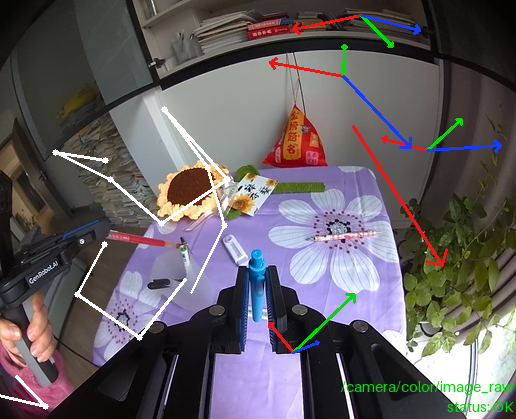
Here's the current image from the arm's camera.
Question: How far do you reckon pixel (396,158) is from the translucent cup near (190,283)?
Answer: roughly 0.792 m

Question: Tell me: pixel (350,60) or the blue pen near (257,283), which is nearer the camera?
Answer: The blue pen near (257,283), by the look of it.

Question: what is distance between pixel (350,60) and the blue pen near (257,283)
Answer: Just about 0.662 m.

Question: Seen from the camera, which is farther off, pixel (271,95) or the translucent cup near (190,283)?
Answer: Pixel (271,95), it's more distant.

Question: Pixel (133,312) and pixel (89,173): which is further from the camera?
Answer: Pixel (89,173) is further.

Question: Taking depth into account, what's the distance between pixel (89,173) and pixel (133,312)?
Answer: Around 1.362 m.

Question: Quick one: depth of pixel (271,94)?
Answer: That's 0.557 m.

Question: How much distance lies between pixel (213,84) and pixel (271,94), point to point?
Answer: It comes to 0.203 m.

